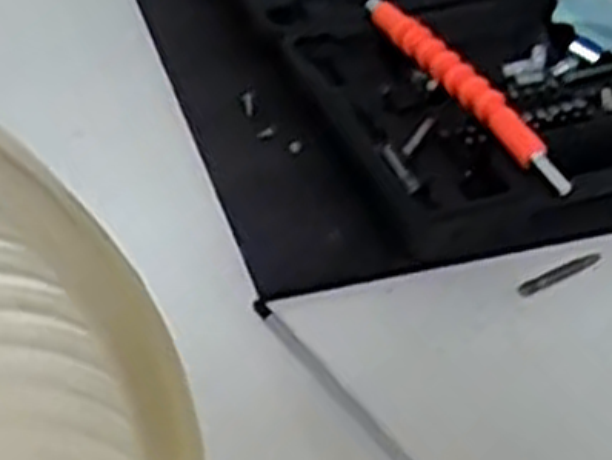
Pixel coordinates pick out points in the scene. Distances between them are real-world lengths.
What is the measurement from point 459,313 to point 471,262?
0.025 m

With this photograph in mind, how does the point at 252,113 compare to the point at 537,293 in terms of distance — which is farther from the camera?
the point at 252,113

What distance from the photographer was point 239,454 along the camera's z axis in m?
0.455

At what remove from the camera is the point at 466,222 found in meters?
0.517

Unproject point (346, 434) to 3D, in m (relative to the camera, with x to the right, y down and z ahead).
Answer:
(0.016, 0.080, 0.459)

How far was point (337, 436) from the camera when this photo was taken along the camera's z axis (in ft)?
1.504

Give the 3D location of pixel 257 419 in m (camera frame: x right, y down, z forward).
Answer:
(-0.019, 0.075, 0.468)

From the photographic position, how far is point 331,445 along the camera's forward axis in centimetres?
45.6

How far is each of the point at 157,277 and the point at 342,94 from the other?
13.0 centimetres

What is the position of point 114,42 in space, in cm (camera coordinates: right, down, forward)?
(-11.1, -10.9, 68.8)

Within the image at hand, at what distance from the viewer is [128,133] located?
622 millimetres

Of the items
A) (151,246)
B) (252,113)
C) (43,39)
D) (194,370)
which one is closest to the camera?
(194,370)

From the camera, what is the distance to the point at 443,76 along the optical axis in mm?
586

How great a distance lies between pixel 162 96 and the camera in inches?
25.20

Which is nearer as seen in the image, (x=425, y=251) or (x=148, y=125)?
(x=425, y=251)

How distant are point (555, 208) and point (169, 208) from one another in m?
0.182

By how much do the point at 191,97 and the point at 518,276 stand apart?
211mm

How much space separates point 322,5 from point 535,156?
178 mm

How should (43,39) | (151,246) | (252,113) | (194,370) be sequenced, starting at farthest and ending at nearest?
(43,39), (252,113), (151,246), (194,370)

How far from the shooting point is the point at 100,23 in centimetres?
70.2

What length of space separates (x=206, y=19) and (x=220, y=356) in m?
0.257

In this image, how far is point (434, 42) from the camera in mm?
588

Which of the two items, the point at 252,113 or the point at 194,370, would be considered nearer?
the point at 194,370
